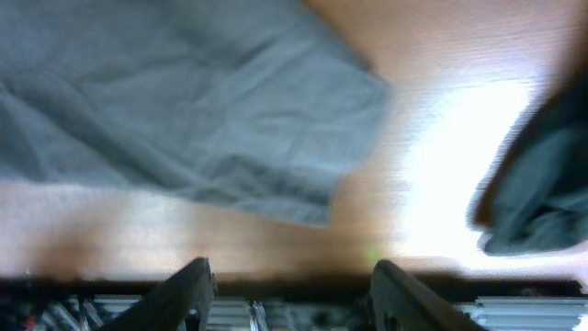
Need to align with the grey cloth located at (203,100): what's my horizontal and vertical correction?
left by 7.2 cm, up by 1.8 cm

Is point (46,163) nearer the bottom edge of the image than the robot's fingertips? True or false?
false

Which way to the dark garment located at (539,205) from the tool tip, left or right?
right

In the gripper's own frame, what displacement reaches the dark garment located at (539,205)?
right by 19.7 cm, down by 5.6 cm, forward by 13.0 cm

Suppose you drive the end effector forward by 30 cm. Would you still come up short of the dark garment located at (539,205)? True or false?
false

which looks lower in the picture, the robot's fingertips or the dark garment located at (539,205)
the robot's fingertips

